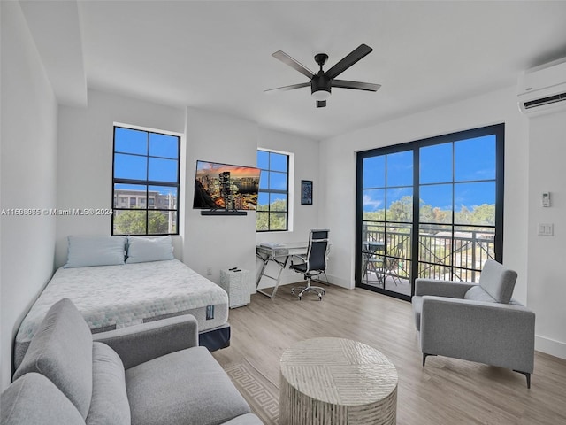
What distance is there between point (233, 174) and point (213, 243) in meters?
1.05

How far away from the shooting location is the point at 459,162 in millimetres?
3727

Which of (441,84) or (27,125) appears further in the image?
(441,84)

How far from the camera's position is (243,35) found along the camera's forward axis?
91.4 inches

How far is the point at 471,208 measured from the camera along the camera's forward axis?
3.59 metres

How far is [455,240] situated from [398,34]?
2.69m

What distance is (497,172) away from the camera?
11.0 feet

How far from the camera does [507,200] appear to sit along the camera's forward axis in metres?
3.19

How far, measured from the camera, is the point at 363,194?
4.98 metres

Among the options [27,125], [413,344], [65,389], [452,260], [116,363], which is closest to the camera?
[65,389]

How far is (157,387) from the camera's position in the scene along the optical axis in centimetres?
141

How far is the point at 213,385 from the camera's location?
1422mm

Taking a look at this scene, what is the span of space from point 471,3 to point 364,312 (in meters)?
3.32

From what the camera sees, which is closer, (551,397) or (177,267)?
(551,397)

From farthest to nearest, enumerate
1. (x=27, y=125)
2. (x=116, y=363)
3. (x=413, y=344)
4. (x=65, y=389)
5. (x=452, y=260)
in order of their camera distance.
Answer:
(x=452, y=260), (x=413, y=344), (x=27, y=125), (x=116, y=363), (x=65, y=389)

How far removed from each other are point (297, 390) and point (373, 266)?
12.1 feet

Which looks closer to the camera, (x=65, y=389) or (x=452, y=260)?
(x=65, y=389)

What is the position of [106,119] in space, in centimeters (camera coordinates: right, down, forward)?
(-223, -118, 358)

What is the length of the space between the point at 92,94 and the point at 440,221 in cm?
480

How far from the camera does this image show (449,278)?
12.4 ft

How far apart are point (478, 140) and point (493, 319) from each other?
2.31 metres

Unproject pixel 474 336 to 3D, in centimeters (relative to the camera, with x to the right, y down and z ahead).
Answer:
(155, 100, 229)

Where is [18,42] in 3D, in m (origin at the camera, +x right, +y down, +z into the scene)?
(-1.69, -1.08, 1.80)
